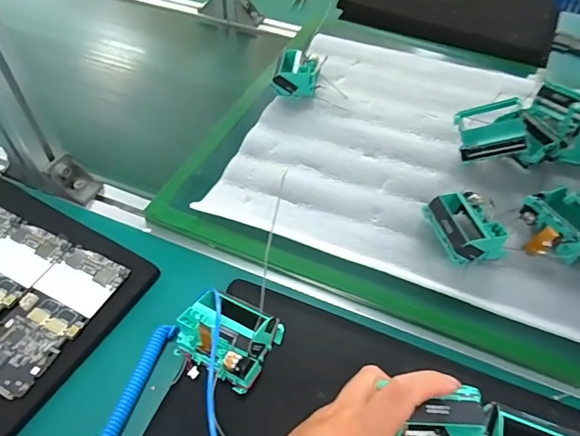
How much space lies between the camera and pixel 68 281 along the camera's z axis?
15.40 inches

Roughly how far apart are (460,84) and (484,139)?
17.9 centimetres

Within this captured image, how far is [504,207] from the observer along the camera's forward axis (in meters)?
0.448

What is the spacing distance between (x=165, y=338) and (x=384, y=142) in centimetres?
33.8

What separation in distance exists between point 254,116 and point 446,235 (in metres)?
0.287

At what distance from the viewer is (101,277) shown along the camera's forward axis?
395 mm

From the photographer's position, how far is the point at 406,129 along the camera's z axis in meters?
0.546

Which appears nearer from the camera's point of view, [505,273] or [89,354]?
[89,354]

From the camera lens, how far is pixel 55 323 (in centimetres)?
36.8

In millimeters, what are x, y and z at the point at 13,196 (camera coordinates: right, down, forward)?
(-296, -23, 457)

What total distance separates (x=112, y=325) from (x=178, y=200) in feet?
0.465

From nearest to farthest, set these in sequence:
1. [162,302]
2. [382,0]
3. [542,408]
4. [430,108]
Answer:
[542,408]
[162,302]
[430,108]
[382,0]

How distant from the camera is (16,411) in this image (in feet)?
1.069

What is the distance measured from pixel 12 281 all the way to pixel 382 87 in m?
0.503

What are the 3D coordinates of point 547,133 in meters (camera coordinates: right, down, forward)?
(0.296, -0.096, 0.490)

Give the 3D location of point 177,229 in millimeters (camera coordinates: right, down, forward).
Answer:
(-116, 12, 441)

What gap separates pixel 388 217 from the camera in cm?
44.8

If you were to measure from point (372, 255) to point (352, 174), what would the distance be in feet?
0.368

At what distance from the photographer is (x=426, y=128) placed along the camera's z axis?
0.547 metres

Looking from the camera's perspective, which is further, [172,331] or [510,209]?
[510,209]

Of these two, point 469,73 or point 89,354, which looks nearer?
point 89,354

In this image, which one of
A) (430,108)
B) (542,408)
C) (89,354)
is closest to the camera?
(542,408)

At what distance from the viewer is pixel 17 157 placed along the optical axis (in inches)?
17.65
